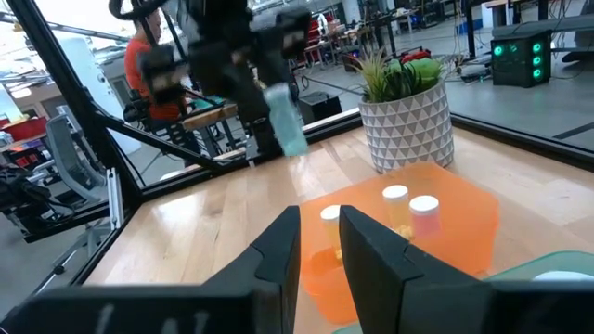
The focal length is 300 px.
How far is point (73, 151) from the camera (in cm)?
263.2
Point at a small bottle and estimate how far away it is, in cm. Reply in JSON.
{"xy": [423, 204], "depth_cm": 29.2}
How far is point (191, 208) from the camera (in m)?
0.632
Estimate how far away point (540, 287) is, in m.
0.036
